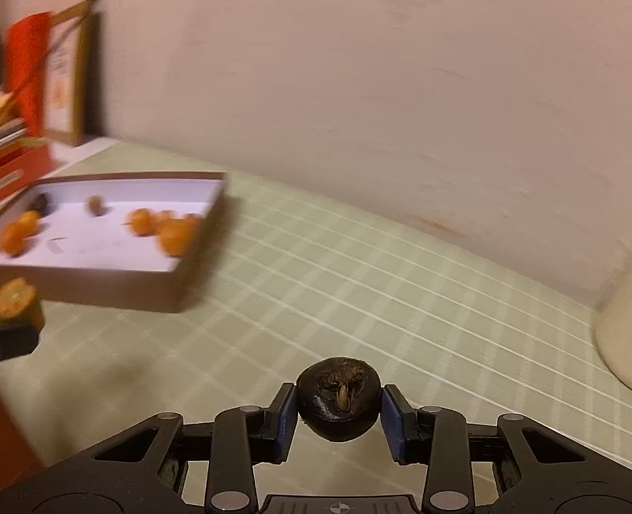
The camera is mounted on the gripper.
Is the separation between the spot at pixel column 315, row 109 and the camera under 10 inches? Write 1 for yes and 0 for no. 0
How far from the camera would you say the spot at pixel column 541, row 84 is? roughly 32.2 centimeters
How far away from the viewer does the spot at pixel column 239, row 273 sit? roughly 36.9 centimeters
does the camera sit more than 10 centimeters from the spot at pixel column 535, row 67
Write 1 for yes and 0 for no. 1
